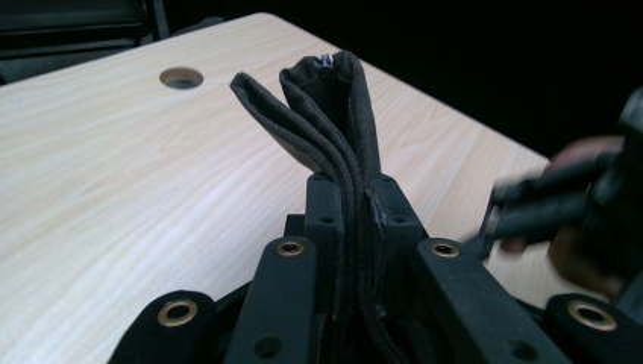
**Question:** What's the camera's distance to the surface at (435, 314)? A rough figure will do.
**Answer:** 2 inches

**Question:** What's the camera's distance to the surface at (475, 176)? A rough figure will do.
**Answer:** 15 inches

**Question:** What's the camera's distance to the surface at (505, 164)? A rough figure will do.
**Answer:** 16 inches

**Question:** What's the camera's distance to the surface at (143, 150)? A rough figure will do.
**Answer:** 12 inches

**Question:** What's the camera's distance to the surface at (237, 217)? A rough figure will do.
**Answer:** 11 inches

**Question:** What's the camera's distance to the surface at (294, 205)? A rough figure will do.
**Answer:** 12 inches

